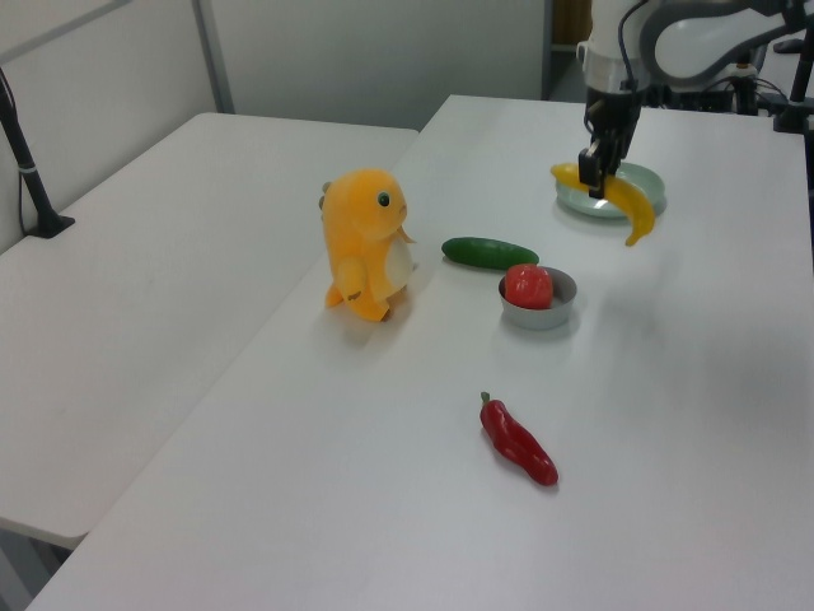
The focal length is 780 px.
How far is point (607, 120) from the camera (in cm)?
105.3
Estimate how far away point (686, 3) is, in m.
0.861
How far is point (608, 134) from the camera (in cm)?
107.3
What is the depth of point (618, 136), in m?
1.107
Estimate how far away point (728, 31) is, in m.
0.845
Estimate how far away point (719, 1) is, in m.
0.850
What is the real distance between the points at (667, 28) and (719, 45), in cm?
5.9
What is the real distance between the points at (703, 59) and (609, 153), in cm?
24.4
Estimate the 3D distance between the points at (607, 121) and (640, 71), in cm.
7.9
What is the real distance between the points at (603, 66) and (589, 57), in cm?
2.6
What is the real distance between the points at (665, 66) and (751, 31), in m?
0.093
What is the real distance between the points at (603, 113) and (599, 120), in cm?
1.1
